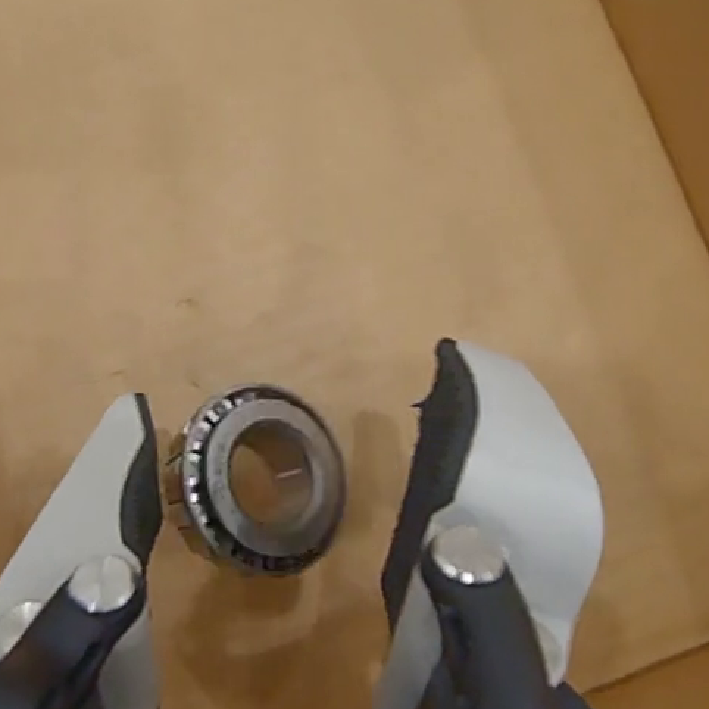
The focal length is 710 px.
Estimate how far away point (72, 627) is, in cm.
8.1
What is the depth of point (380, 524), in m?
0.164
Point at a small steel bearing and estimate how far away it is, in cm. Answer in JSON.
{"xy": [255, 468], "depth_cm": 14.6}
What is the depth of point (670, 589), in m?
0.159
